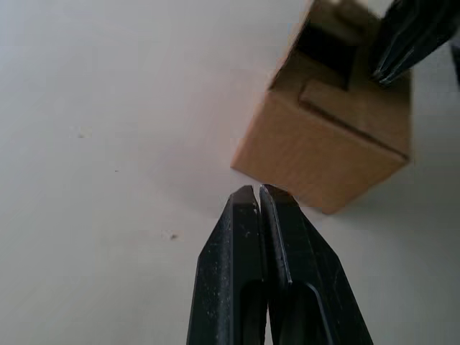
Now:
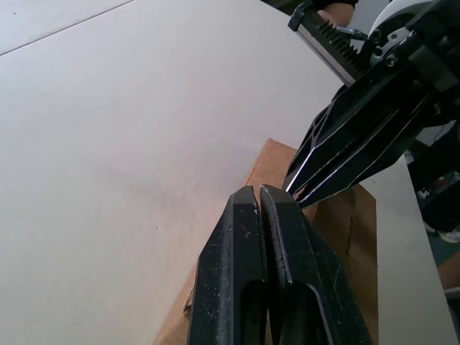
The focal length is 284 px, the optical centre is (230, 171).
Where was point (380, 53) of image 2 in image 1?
out of view
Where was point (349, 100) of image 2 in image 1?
moved
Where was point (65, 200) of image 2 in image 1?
[142, 71]
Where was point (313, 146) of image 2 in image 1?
moved
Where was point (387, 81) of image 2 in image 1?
out of view
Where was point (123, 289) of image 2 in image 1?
[199, 128]
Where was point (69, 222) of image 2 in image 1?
[149, 86]
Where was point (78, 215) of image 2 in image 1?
[155, 81]
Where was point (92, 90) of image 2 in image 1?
out of view
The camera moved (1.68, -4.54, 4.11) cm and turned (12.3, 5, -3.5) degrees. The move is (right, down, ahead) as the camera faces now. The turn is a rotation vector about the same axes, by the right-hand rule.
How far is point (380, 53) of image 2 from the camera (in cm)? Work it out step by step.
In image 1: out of view, so can't triangulate
Depth ≈ 12.9 cm
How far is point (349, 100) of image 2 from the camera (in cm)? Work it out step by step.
In image 1: it moved, so can't triangulate
Depth ≈ 11.2 cm
